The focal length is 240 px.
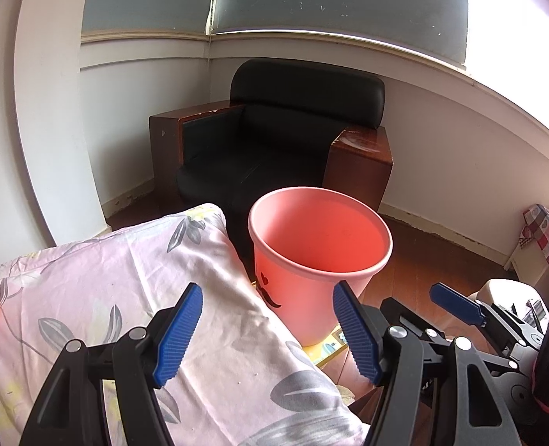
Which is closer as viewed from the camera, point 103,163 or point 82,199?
point 82,199

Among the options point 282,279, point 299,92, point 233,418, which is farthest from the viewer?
point 299,92

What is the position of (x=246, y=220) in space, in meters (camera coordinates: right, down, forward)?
(-0.096, -0.007, 0.816)

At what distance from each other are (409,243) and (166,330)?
1386 millimetres

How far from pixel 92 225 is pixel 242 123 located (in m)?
0.876

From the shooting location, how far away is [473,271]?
1.045 metres

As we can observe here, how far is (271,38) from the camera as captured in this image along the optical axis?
1097 millimetres

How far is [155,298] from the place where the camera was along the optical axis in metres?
0.259

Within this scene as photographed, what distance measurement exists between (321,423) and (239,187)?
72.4cm

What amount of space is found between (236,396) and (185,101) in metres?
1.614

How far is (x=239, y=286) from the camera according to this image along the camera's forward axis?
0.899 ft

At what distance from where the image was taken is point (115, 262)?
286 mm

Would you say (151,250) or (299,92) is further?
(299,92)

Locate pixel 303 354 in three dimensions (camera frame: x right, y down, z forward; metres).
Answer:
(0.031, 0.137, 0.223)

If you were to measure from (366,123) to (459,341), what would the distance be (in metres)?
1.120

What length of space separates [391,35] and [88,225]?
5.661 feet

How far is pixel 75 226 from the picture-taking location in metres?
0.752

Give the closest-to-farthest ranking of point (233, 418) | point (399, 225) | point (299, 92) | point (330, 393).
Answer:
point (233, 418) → point (330, 393) → point (299, 92) → point (399, 225)

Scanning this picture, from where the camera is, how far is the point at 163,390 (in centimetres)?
17.1

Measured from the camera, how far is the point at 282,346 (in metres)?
0.221

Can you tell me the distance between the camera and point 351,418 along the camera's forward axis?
0.158 metres

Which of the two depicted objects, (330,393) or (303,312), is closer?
(330,393)

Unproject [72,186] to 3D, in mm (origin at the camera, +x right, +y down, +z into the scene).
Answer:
(-791, -144, 690)
